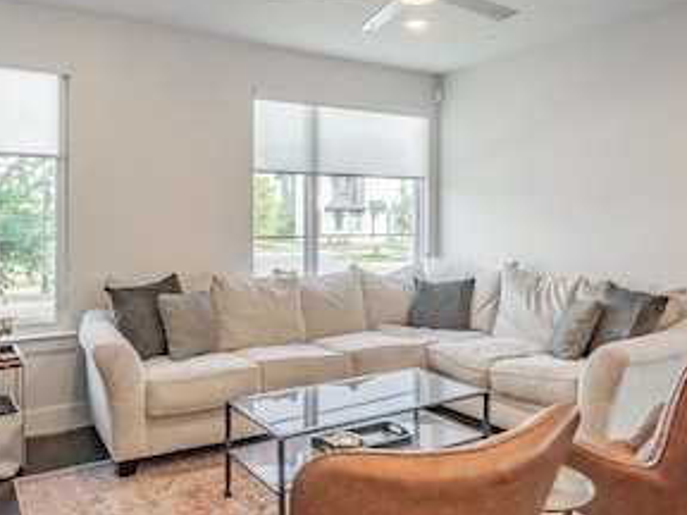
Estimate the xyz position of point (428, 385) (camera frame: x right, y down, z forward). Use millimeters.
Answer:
(476, 676, 3597)

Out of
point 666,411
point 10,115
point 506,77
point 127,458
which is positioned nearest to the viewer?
point 666,411

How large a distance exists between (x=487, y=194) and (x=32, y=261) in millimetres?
3308

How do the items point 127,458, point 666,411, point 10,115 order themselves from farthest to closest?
point 10,115, point 127,458, point 666,411

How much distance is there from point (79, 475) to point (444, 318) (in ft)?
8.21

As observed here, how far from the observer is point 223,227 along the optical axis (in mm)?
5051

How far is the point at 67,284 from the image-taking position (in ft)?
15.0

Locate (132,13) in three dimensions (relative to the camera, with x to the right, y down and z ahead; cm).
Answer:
(-130, -157, 447)

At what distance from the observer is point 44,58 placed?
14.5 ft

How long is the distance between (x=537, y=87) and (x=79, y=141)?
3210mm

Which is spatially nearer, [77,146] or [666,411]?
[666,411]

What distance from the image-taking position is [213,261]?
5.02m

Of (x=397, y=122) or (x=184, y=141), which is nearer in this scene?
(x=184, y=141)

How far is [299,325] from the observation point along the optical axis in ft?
15.4

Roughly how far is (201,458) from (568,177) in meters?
3.04

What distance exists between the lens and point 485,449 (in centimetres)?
132

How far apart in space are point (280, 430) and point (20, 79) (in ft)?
9.68

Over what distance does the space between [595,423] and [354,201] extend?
303cm

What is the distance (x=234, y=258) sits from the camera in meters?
5.11

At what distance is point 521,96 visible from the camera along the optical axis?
510cm

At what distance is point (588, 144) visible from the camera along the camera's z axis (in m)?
4.53

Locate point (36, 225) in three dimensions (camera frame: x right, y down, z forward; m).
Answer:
(-1.87, -0.22, 4.55)
